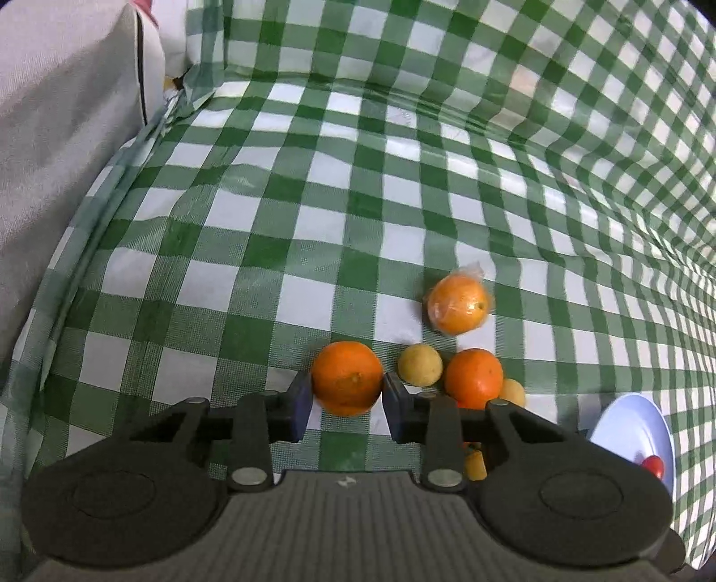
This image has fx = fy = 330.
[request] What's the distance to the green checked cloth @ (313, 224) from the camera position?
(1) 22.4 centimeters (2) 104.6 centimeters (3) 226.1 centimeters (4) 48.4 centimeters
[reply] (1) 22.4 centimeters
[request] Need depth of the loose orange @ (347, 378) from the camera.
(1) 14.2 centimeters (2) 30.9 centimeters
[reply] (1) 14.2 centimeters
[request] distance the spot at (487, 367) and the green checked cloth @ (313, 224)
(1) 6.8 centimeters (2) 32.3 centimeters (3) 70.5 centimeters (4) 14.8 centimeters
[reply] (4) 14.8 centimeters
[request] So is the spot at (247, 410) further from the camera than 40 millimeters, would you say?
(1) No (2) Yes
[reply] (2) Yes
